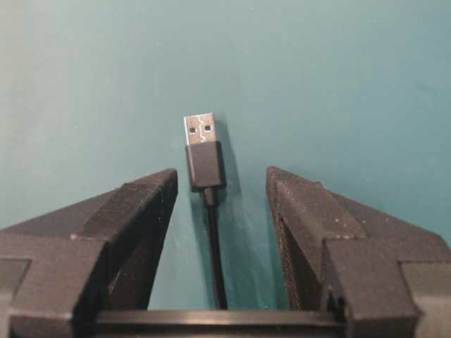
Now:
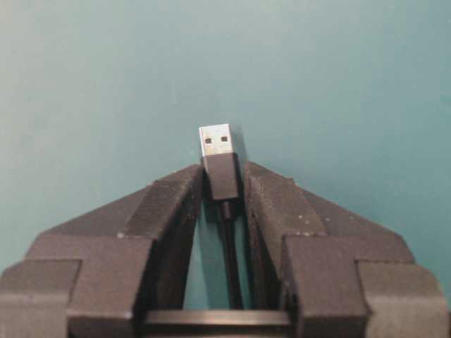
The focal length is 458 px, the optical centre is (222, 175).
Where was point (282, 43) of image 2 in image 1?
[216, 76]
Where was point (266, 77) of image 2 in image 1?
[203, 107]
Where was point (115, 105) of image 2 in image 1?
[71, 140]
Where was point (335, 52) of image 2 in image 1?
[263, 81]
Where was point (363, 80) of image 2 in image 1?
[287, 104]
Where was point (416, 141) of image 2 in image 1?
[336, 154]
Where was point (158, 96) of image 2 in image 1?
[109, 129]
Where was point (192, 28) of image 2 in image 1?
[138, 67]
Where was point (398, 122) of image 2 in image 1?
[319, 139]
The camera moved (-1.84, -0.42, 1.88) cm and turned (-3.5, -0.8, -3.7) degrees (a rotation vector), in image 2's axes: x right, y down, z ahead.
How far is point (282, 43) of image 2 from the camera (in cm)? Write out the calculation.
In image 1: (216, 76)
Lens distortion: small
Corrected for the turn = (216, 76) rotated by (3.5, 0.8, 3.7) degrees = (230, 46)
Disparity in x = 230 - 282 = -52 px
Pixels from centre = 230 - 222 = 8 px
Depth = (focal length × move right - pixels from centre × move ahead) / disparity = (458 × (-1.84) - 8 × 1.88) / (-52) = (-842.72 - 15.04) / (-52) = -857.76 / (-52) = 16.5 cm
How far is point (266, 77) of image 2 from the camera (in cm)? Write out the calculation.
In image 1: (203, 107)
Lens distortion: small
Corrected for the turn = (203, 107) rotated by (3.5, 0.8, 3.7) degrees = (215, 77)
Disparity in x = 215 - 266 = -51 px
Pixels from centre = 215 - 222 = -7 px
Depth = (focal length × move right - pixels from centre × move ahead) / disparity = (458 × (-1.84) - (-7) × 1.88) / (-51) = (-842.72 - (-13.16)) / (-51) = -829.56 / (-51) = 16.3 cm
